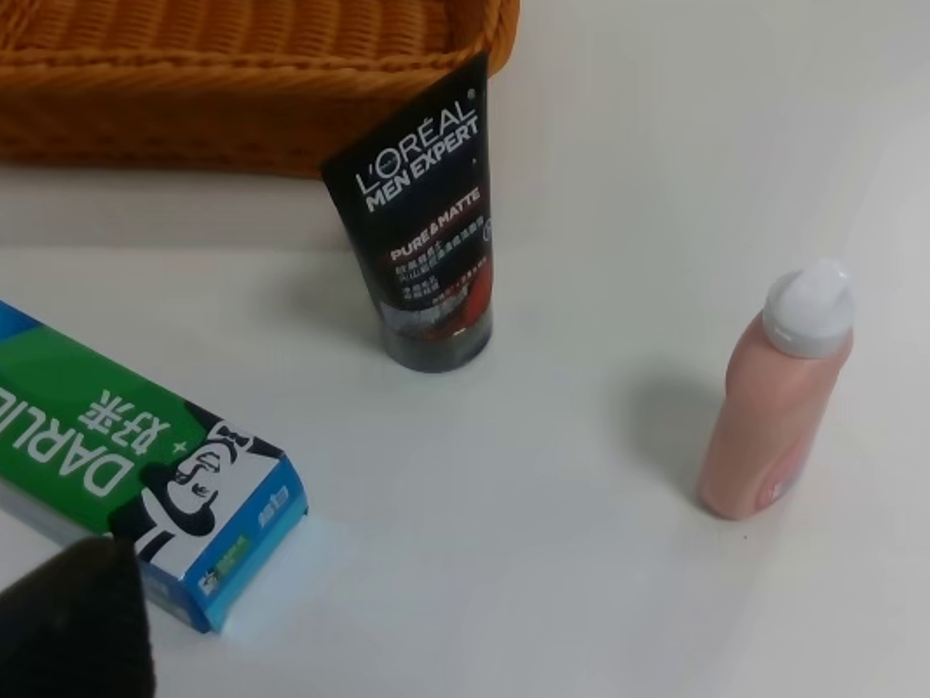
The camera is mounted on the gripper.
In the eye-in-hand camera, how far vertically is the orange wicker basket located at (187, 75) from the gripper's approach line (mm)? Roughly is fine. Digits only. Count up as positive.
+12
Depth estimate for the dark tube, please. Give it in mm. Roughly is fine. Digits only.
367
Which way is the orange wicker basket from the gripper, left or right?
left
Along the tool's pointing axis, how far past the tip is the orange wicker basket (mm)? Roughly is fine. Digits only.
333
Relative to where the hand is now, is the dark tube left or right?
left
